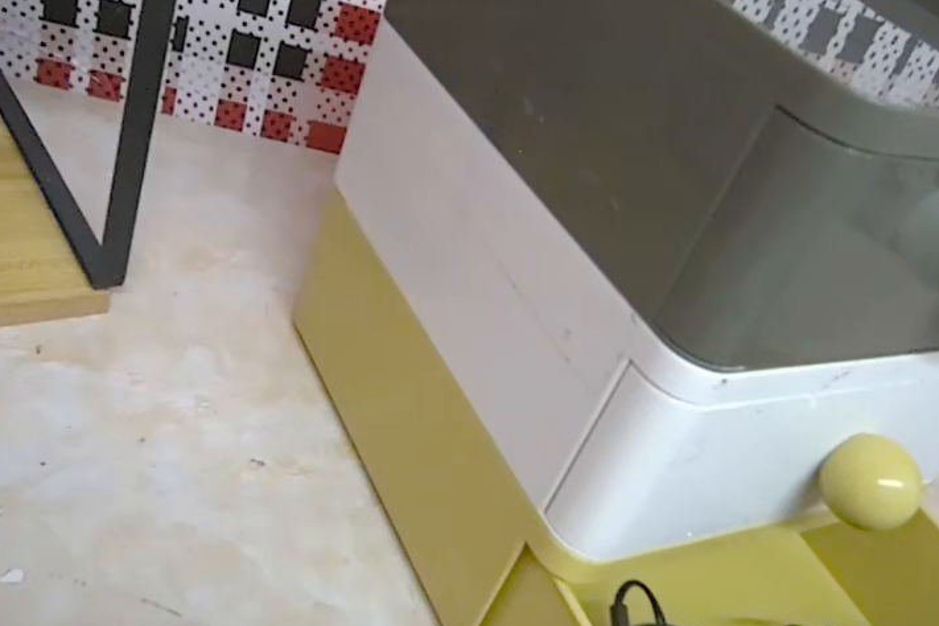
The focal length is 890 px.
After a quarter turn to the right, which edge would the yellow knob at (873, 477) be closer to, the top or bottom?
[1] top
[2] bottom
2

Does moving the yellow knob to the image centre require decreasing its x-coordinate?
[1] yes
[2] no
1

